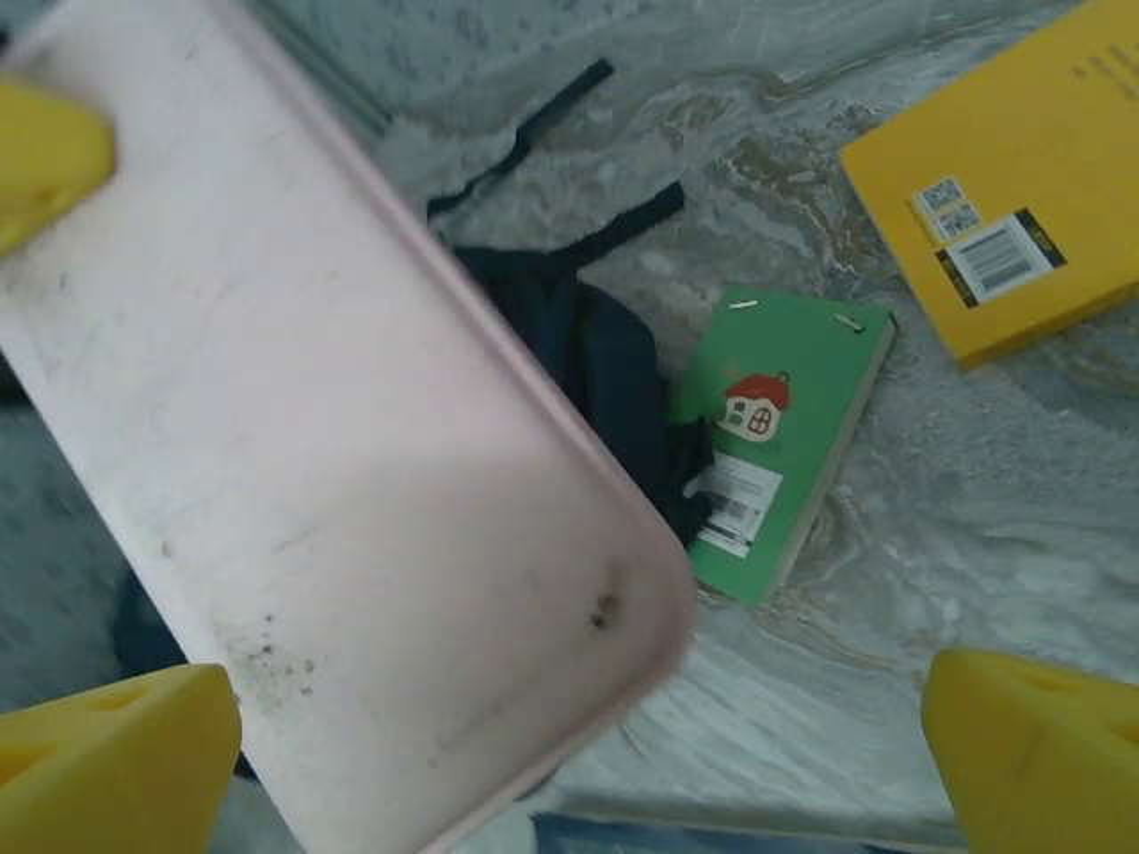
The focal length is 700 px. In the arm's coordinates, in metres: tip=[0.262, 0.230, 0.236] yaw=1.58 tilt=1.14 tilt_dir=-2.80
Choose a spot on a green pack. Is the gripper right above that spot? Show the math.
Green pack: pixel (775, 436)
Going straight down, the gripper lands at: (947, 801)
Error right in the image ~ -0.029 m
Error up in the image ~ 0.150 m
Image right, in the arm's axes = (cos(yaw), sin(yaw)) = (cos(1.58), sin(1.58)) = (-0.009, 1.000)
Image up, in the arm's axes = (-sin(yaw), cos(yaw)) = (-1.000, -0.009)
Move = error right * image right + error up * image up = -0.029 * (-0.009, 1.000) + 0.150 * (-1.000, -0.009) = (-0.150, -0.030) m
Target = tip + move = (0.262, 0.230) + (-0.150, -0.030) = (0.112, 0.200) m
Length of the move = sqrt((-0.150)**2 + (-0.030)**2) = 0.153 m
Lined up (within 0.02 m)? 0.153 >= 0.02, so no
